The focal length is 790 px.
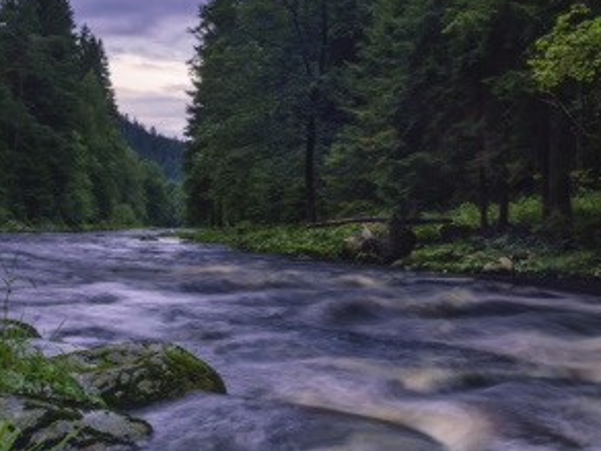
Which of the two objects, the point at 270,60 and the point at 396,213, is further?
the point at 270,60

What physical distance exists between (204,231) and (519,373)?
30.1 metres

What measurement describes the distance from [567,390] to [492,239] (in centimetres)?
1269

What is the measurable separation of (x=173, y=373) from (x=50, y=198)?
162ft

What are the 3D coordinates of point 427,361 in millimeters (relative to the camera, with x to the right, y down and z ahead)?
(1454, 1531, 8853)

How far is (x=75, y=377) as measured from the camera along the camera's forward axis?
251 inches

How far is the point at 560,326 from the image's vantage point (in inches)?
426

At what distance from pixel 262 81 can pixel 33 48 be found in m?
28.2

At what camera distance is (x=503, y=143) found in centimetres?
2003

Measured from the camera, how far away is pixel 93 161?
63433 millimetres

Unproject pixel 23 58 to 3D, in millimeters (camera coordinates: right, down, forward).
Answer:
(-17719, -10860, 53863)

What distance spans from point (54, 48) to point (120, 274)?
4179cm

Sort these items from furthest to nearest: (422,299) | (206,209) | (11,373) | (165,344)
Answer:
(206,209) → (422,299) → (165,344) → (11,373)

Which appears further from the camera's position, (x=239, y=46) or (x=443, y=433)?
(x=239, y=46)

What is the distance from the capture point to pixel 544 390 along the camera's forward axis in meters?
7.49

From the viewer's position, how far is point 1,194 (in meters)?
51.0

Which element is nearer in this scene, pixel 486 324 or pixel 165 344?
pixel 165 344

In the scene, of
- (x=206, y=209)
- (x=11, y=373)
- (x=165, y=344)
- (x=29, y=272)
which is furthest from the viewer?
(x=206, y=209)

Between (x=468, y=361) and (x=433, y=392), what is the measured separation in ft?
4.85

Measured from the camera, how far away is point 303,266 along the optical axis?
20.6 metres

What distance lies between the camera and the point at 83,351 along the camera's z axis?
7334mm

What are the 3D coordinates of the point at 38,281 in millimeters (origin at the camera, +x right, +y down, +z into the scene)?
(-5000, 1076, 16028)

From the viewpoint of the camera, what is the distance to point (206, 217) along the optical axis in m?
57.8
